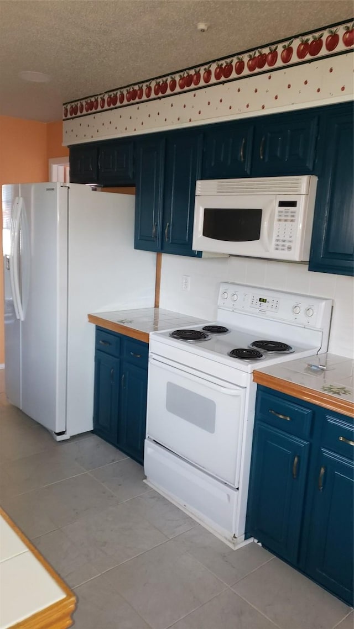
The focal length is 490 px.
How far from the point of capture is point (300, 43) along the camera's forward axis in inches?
91.2

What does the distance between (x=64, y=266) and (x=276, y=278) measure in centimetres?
139

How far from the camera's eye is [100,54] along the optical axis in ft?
8.99

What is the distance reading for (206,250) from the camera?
2.87 meters

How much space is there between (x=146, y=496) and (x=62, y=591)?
78.3 inches

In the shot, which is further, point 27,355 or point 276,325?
point 27,355

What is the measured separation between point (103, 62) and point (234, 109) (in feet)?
2.82

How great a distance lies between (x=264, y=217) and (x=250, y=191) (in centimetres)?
18

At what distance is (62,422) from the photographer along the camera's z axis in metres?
3.42

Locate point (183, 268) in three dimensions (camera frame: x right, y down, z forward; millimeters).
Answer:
(50, -331, 3506)

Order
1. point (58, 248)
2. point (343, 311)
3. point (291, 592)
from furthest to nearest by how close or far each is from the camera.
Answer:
point (58, 248)
point (343, 311)
point (291, 592)

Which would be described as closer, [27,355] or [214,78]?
[214,78]

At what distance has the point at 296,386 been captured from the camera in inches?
82.5

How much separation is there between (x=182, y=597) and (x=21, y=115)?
13.6ft

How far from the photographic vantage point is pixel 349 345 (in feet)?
8.24

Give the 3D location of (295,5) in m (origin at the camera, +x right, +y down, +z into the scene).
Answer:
(0.49, -1.28, 2.01)

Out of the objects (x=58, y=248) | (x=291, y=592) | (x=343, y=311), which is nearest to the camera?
(x=291, y=592)

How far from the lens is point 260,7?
6.72 ft

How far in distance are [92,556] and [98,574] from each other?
0.12 m

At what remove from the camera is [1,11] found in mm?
2211

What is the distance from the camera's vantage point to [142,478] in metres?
3.00

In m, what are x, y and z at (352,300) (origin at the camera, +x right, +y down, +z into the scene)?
(0.89, -0.07, 2.48)

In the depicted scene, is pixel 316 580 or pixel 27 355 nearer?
pixel 316 580
